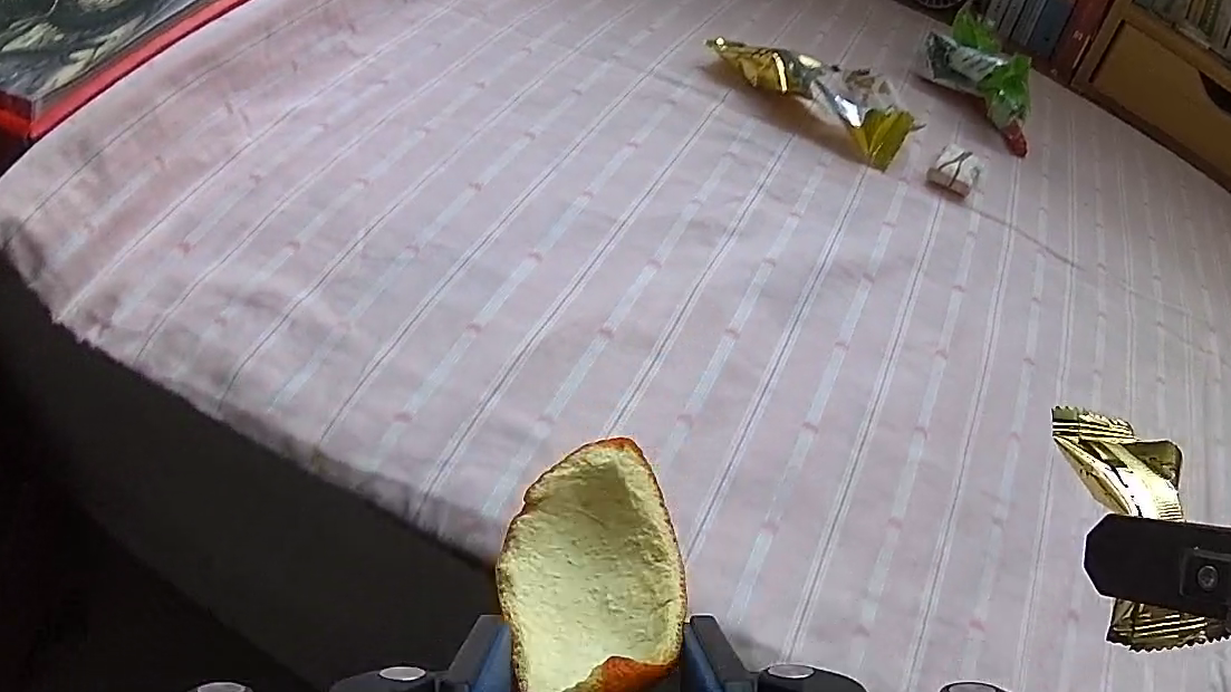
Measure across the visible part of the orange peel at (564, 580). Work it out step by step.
Actual span ≈ 3.8 cm
Opposite edges: (496, 595), (681, 557)
Span in pixels = √((681 - 496)² + (595 - 557)²) = 189 px
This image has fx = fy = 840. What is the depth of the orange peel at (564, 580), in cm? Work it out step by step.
Distance = focal length × actual span / span in pixels = 840 × 3.8 / 189 = 16.9 cm
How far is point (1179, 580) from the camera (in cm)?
13.4
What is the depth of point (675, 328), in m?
0.33
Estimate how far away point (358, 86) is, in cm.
39.8
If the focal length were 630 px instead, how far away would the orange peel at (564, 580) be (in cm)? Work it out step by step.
Distance = focal length × actual span / span in pixels = 630 × 3.8 / 189 = 12.7 cm
